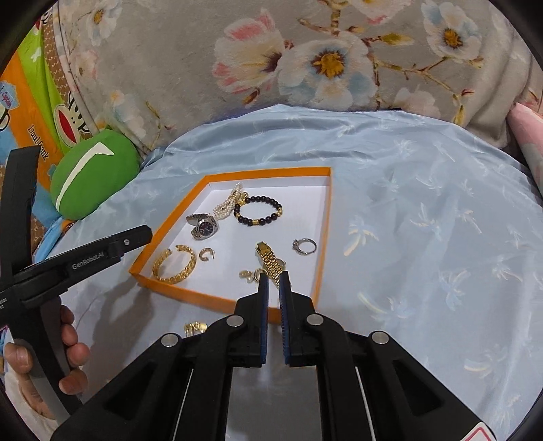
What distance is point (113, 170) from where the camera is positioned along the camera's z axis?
48.2cm

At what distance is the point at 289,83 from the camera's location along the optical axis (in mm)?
388

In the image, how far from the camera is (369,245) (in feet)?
0.660

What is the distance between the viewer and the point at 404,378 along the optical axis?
1.76 inches

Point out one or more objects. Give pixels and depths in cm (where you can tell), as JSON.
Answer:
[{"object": "gold watch", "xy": [270, 263], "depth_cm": 20.2}, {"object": "blue cloth", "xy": [424, 237], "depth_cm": 18.2}, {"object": "green cushion", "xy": [92, 176]}, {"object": "orange-rimmed tray", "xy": [234, 299]}, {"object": "flowered blanket", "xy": [305, 61], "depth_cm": 33.4}]

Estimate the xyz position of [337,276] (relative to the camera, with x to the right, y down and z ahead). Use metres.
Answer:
(0.060, 0.045, 0.184)

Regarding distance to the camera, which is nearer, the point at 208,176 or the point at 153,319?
the point at 153,319

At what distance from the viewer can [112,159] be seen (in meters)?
0.483

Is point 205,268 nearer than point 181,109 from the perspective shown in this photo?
Yes

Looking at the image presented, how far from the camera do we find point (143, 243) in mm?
170

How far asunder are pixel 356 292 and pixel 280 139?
0.317 meters

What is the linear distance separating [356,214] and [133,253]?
32.3cm

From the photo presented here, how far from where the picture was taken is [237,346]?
6.7 centimetres

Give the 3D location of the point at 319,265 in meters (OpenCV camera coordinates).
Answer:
(0.043, 0.034, 0.189)

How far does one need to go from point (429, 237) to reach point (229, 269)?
0.220 m

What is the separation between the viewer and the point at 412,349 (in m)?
0.115

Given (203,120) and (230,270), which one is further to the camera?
(203,120)

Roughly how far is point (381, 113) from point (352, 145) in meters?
0.155
